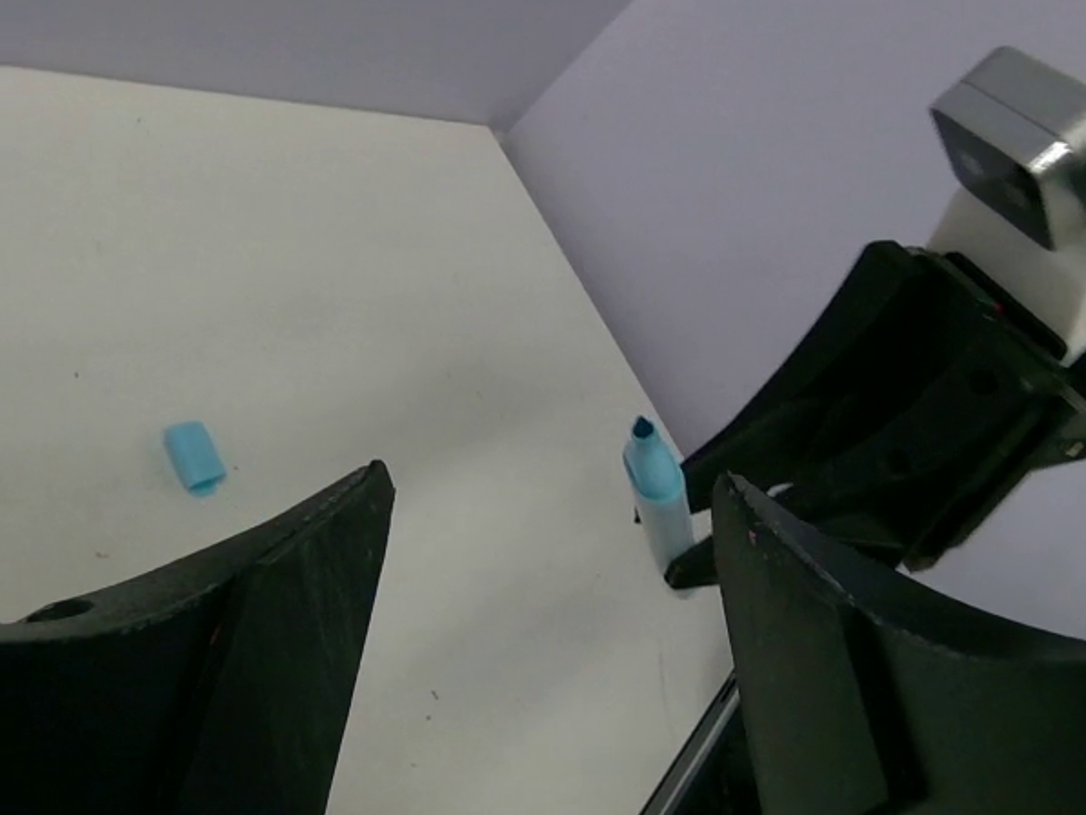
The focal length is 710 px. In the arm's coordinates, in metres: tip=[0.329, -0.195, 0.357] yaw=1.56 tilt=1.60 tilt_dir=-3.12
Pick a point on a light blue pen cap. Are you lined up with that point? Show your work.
Light blue pen cap: at (188, 441)
Going straight down, the gripper lands at: (84, 780)
Error right in the image ≈ -0.027 m, after correcting for the viewing angle (in raw pixels, the point is right of the landing spot)
Error up in the image ≈ 0.182 m
Image right, in the arm's axes = (cos(yaw), sin(yaw)) = (cos(1.56), sin(1.56)) = (0.011, 1.000)
Image up, in the arm's axes = (-sin(yaw), cos(yaw)) = (-1.000, 0.011)
Move = error right * image right + error up * image up = -0.027 * (0.011, 1.000) + 0.182 * (-1.000, 0.011) = (-0.182, -0.025) m
Target = tip + move = (0.329, -0.195) + (-0.182, -0.025) = (0.147, -0.220) m
Distance to move = sqrt((-0.182)^2 + (-0.025)^2) = 0.184 m
Lined up (within 0.02 m)? 0.184 >= 0.02, so no
